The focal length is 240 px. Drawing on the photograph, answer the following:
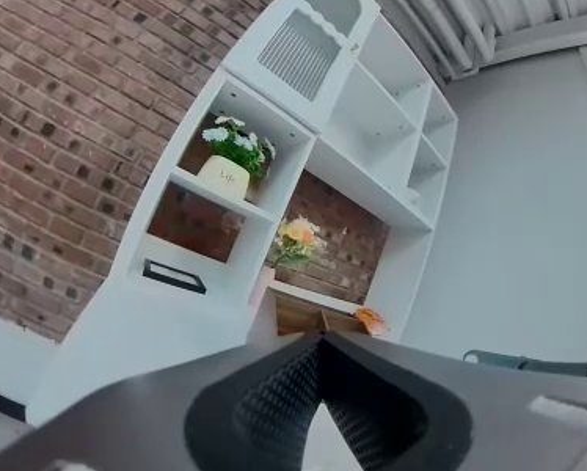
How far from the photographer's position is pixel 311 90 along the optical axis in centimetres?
56.0

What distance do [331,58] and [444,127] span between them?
0.838m

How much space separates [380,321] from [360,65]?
39.05 inches

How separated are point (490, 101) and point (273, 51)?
1631 millimetres

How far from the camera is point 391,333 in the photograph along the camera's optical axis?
0.933 meters

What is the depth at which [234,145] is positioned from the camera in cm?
54.4

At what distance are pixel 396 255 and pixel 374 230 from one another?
0.670 feet

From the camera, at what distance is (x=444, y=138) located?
1018mm

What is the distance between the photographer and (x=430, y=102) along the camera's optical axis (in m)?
0.962

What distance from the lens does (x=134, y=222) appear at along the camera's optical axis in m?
0.432

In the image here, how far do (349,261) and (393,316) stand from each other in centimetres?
33.7

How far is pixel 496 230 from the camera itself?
971 millimetres

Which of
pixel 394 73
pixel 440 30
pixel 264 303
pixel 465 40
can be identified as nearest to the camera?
pixel 264 303

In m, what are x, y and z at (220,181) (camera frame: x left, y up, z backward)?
(0.171, 0.124, -0.536)

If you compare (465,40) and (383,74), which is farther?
(465,40)

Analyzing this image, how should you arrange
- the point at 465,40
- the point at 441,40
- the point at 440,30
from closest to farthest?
1. the point at 440,30
2. the point at 441,40
3. the point at 465,40

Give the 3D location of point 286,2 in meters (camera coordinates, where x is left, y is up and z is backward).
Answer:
(0.038, 0.637, -0.481)

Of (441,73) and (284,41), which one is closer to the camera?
(284,41)

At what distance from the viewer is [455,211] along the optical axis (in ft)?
3.934

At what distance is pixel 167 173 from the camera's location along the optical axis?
448 mm

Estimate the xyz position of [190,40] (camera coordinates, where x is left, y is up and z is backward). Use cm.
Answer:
(38.5, 68.0, -65.9)

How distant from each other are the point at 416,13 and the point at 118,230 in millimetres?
1932

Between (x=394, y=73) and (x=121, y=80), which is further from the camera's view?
(x=394, y=73)
